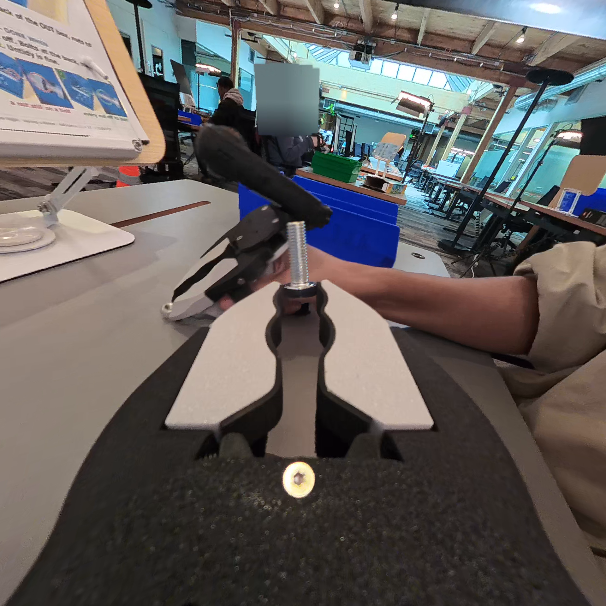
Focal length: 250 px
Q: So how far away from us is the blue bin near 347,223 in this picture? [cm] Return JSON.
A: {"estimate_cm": 40.0}
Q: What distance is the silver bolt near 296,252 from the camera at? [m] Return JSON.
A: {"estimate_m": 0.123}
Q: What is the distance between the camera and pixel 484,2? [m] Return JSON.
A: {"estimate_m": 2.799}
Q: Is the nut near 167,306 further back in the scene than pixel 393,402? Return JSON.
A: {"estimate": true}
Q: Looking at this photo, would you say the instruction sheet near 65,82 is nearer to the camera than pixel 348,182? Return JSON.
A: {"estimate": true}
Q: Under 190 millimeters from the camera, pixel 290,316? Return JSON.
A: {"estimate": false}
